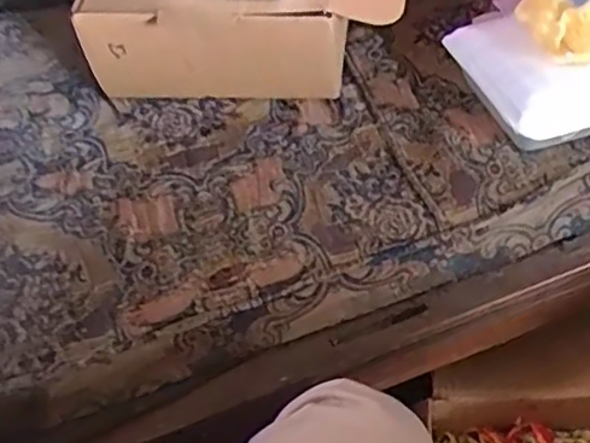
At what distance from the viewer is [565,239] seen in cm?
66.9

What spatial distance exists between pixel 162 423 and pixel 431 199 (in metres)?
0.316

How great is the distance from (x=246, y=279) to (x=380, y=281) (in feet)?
0.399

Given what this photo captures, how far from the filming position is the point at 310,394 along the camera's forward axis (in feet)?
1.696

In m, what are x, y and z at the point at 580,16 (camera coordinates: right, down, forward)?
(0.273, -0.195, 0.643)

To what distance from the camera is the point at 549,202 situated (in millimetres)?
650

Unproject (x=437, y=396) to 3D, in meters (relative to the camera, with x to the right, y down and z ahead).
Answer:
(0.162, 0.197, 0.761)

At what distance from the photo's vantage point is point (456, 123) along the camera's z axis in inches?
28.29

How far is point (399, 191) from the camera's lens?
2.228 feet

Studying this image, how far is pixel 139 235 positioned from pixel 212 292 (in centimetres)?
9.6

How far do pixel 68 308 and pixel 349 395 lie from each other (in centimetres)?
27.6

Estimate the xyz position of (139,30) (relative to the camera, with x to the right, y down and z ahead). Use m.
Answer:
(-0.147, -0.185, 0.724)

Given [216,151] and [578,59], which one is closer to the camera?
[578,59]

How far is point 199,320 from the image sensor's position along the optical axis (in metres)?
0.620

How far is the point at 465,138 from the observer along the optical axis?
0.701m

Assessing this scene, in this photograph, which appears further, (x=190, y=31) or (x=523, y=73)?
(x=190, y=31)

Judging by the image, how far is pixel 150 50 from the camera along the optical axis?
0.741 metres

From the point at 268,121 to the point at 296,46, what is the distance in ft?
0.277

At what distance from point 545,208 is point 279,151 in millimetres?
272

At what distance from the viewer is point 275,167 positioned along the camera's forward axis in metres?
0.707

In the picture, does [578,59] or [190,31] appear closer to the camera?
[578,59]
